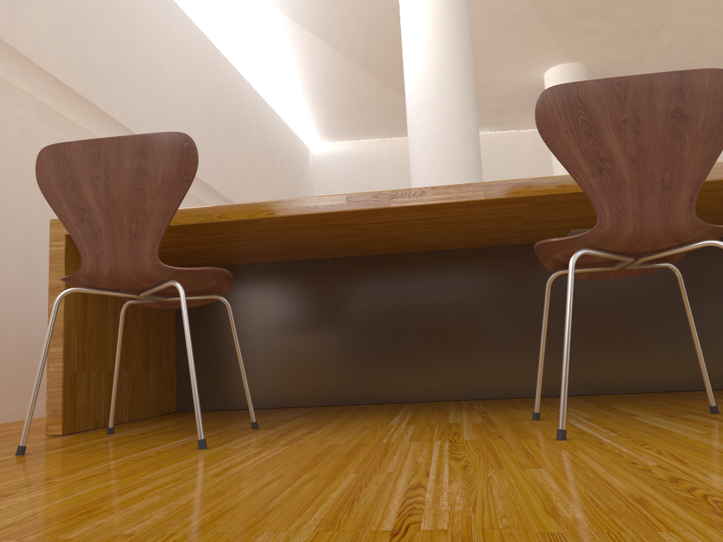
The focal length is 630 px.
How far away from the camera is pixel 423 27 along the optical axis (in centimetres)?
370

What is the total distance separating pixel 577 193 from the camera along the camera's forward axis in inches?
63.1

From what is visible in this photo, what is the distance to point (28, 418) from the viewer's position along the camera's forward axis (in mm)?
1353

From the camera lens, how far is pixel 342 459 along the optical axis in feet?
3.49

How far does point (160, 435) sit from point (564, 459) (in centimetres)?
106

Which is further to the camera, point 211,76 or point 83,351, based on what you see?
point 211,76

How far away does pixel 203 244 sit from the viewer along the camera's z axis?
202 cm

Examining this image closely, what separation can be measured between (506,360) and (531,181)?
86 cm

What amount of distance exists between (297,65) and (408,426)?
5.25 m

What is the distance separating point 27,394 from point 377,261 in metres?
1.46

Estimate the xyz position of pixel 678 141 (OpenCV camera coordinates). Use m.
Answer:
(0.61, -0.25, 1.21)

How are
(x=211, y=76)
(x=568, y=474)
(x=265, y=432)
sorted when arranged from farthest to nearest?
(x=211, y=76) > (x=265, y=432) > (x=568, y=474)

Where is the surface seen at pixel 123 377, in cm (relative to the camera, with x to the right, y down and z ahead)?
(-78, 35, 204)

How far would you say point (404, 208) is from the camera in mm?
1670

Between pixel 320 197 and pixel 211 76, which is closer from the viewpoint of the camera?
pixel 320 197

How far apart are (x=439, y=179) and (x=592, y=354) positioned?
1601 millimetres

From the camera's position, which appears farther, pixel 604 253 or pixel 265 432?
pixel 265 432

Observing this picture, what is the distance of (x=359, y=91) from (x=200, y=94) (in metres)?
2.62

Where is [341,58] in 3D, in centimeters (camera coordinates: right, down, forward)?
(-19, -204, 601)

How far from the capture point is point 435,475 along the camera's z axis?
88 cm

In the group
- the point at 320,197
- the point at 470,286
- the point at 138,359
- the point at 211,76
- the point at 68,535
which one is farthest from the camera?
the point at 211,76

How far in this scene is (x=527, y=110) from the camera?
7.39 m

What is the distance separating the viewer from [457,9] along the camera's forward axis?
371cm
